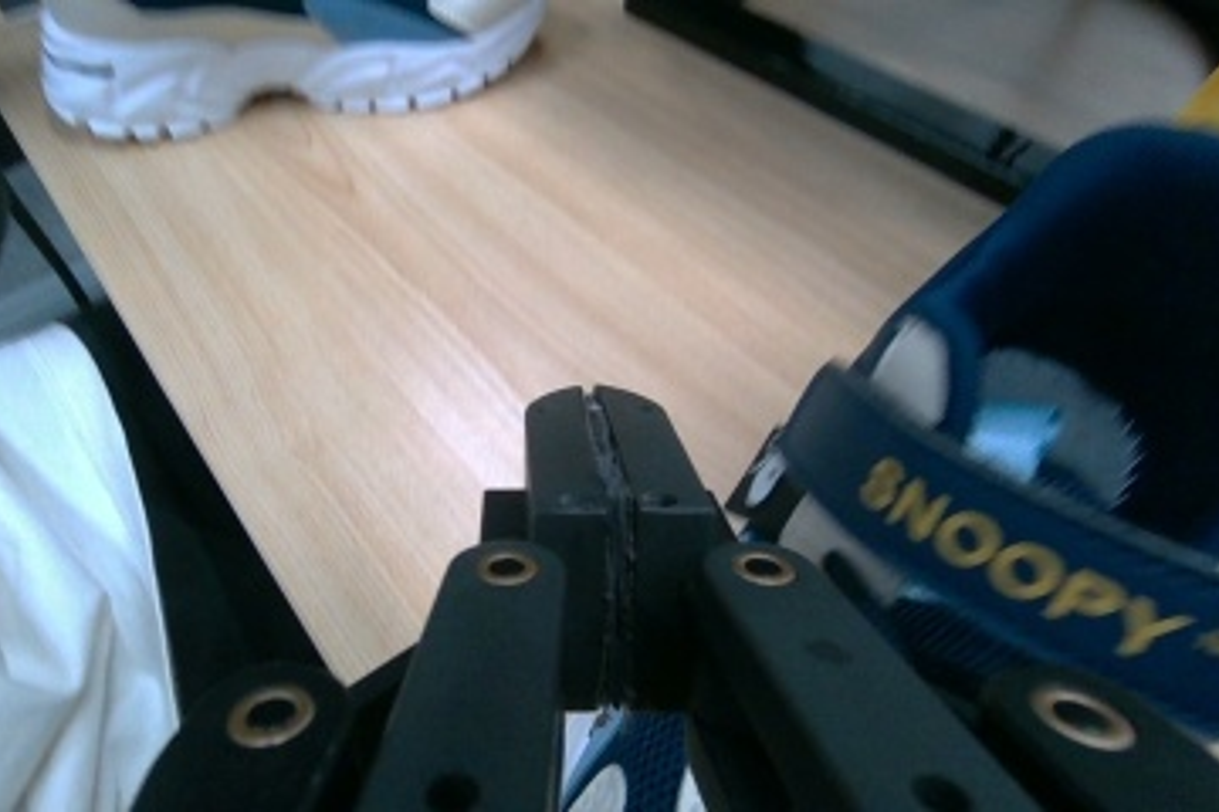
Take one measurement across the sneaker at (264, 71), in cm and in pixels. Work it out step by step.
Real size ≈ 19.8 cm
Opposite edges: (45, 71), (506, 71)
Size in pixels = 506 − 45 = 461 px
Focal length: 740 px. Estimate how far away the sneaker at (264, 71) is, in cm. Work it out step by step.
Distance from the camera = focal length × real size ÷ size in pixels = 740 × 19.8 ÷ 461 = 31.8 cm
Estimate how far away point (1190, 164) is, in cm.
12.9
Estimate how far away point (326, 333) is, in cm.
25.2
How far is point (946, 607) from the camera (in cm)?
10.6
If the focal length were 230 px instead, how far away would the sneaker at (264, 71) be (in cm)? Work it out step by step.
Distance from the camera = focal length × real size ÷ size in pixels = 230 × 19.8 ÷ 461 = 9.9 cm
